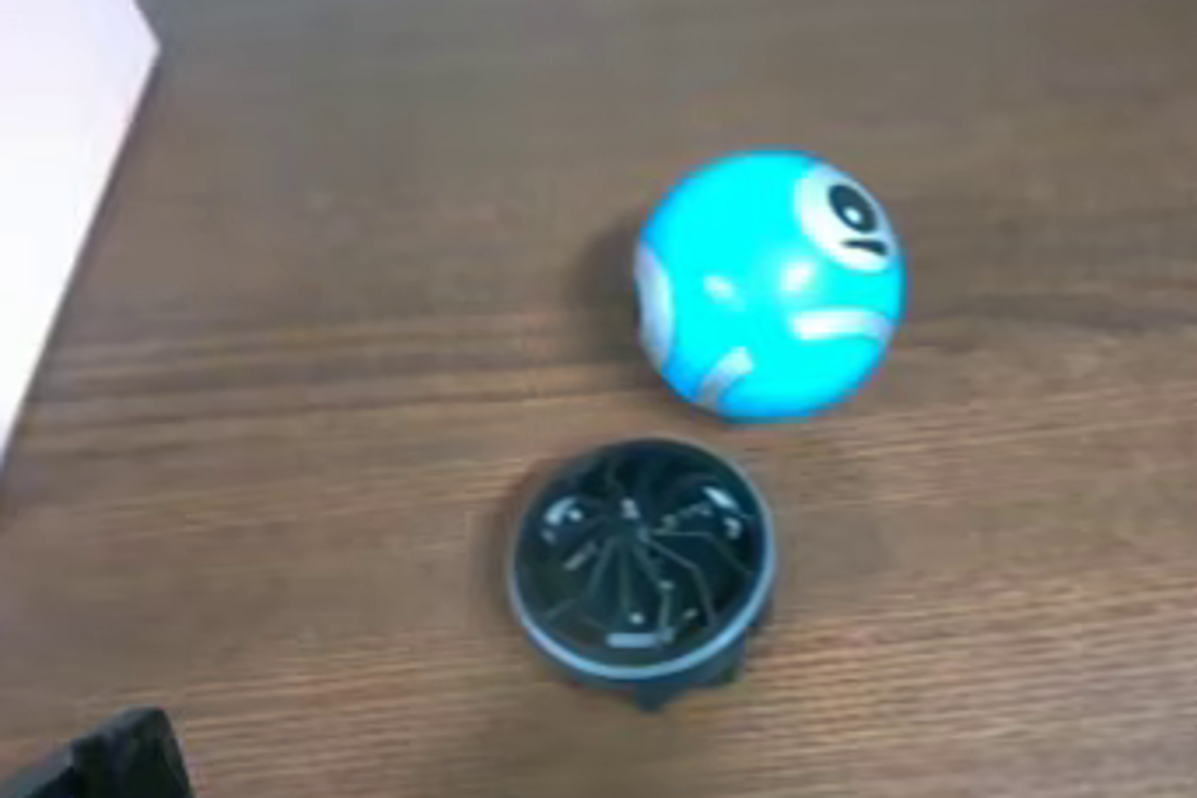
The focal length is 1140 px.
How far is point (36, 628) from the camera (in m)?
0.247
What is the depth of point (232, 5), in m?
0.393
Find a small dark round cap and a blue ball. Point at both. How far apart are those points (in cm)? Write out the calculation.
Small dark round cap: at (642, 575), depth ~ 22.0 cm
Blue ball: at (771, 285), depth ~ 23.1 cm
Offset in the image plane ~ 6.2 cm
Depth offset = 23.1 - 22.0 = 1.1 cm
Distance = sqrt(offset in the image plane**2 + depth offset**2) = sqrt(6.2**2 + 1.1**2) = 6.3 cm
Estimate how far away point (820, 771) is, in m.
0.220
